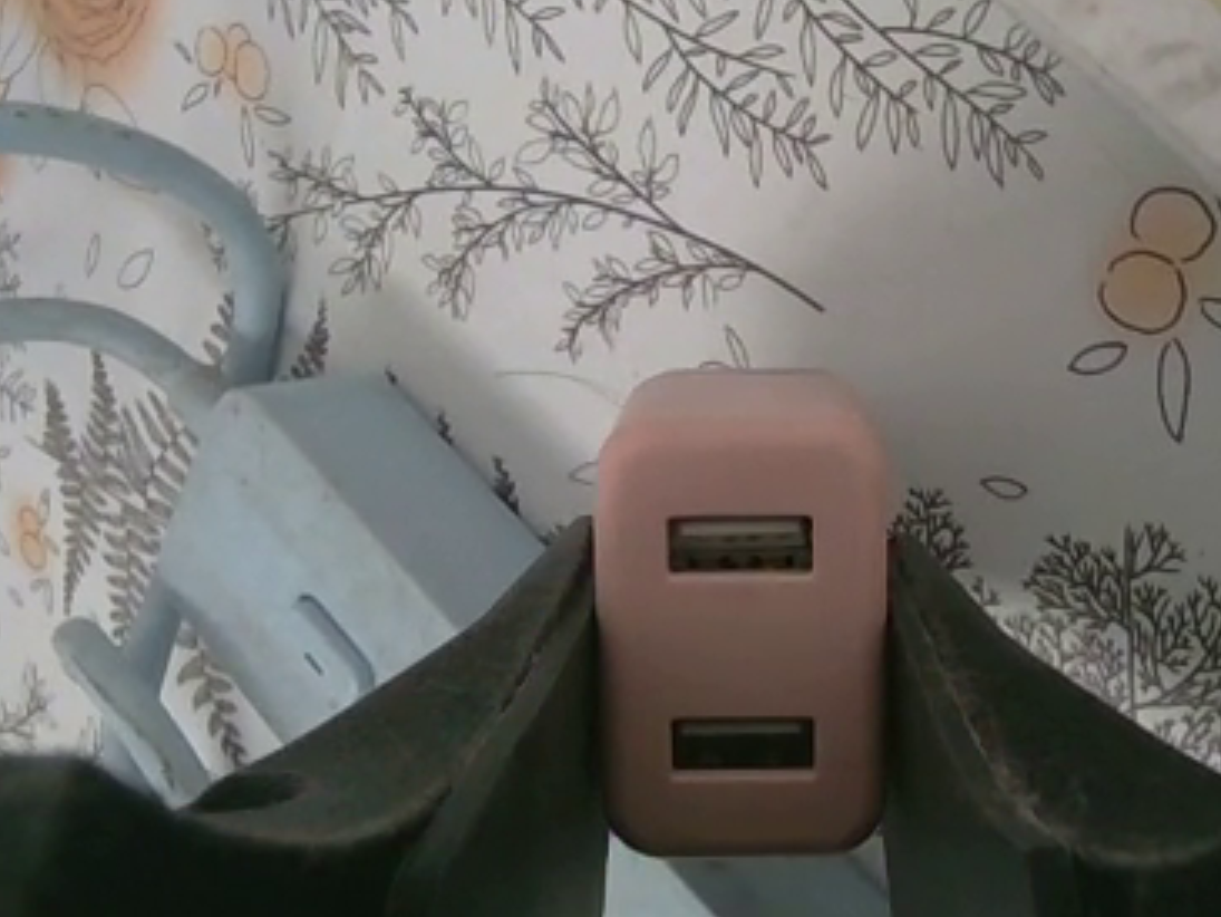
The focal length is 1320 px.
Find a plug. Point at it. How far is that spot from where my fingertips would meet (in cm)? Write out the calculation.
Where the fingertips would meet: at (750, 559), depth ≈ 14.9 cm
Plug: at (740, 480), depth ≈ 11.4 cm
Ahead = object depth - fingertip depth = 11.4 - 14.9 = -3.5 cm
Right of the fingertips ≈ 0.0 cm
Down from the fingertips ≈ -1.1 cm
Straight-line distance = √(ahead² + right² + down²) = √((-3.5)² + 0.0² + (-1.1)²) = 3.7 cm
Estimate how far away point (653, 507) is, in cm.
11.4
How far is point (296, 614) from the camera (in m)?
0.19
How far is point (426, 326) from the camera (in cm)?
20.4
